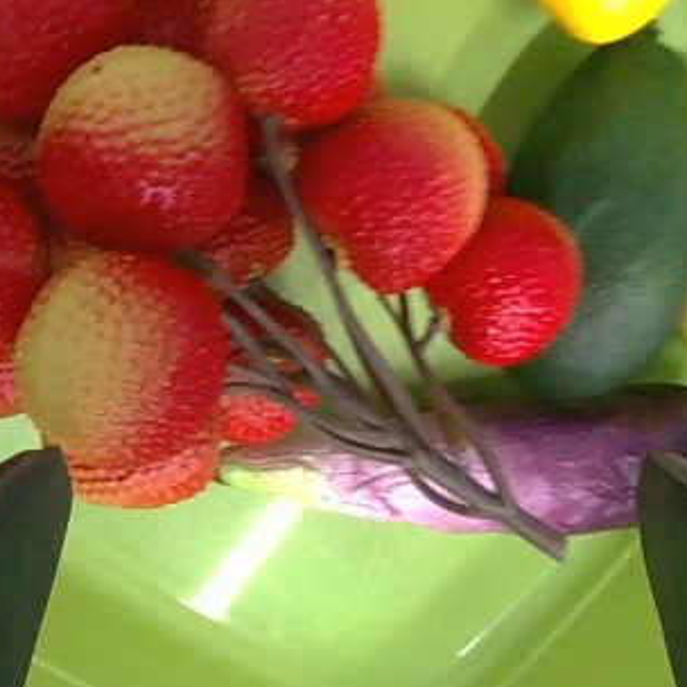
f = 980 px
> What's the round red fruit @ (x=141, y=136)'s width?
About 3.6 cm across.
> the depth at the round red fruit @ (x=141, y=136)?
Its depth is about 16.1 cm.
